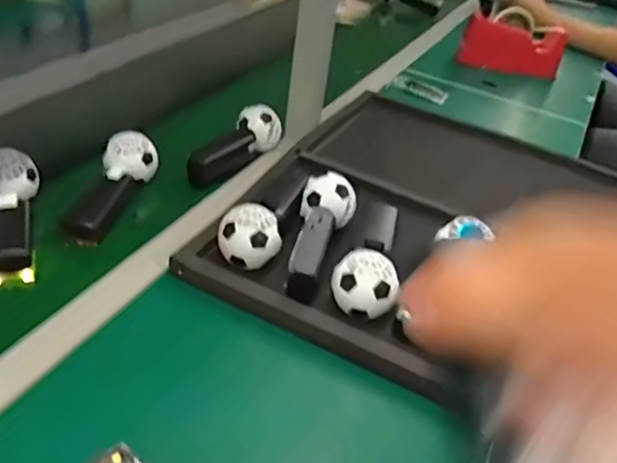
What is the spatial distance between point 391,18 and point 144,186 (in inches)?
45.26

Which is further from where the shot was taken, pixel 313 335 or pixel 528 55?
pixel 528 55

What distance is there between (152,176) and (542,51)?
98.5 centimetres

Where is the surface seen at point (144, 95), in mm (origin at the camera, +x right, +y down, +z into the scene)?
(-398, -329, 1454)

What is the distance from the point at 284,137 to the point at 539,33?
75.6 cm

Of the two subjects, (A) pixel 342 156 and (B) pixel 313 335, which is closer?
(B) pixel 313 335

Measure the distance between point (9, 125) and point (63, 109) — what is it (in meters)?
0.132

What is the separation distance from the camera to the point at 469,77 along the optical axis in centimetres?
139.4

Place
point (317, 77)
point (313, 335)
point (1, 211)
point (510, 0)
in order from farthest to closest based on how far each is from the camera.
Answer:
1. point (510, 0)
2. point (317, 77)
3. point (1, 211)
4. point (313, 335)

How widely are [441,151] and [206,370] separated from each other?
22.65 inches

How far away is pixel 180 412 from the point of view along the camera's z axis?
0.622 meters

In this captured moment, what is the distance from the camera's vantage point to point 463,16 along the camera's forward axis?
1297mm

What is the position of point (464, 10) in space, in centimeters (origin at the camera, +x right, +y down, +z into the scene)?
(33.1, -46.9, 130.2)

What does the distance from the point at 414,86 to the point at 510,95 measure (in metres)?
0.249

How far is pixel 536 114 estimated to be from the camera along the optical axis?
3.900 feet

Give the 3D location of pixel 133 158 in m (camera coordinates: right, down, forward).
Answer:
(-0.210, -0.088, 0.723)

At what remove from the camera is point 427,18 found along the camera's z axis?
5.489 feet

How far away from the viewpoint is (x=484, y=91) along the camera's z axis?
3.921 ft

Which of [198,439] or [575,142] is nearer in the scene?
[198,439]

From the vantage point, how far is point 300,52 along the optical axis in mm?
815

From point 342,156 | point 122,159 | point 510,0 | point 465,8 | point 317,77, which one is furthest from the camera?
point 510,0

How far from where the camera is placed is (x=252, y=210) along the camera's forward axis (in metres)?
0.608

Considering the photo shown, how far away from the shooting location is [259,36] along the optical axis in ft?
4.236
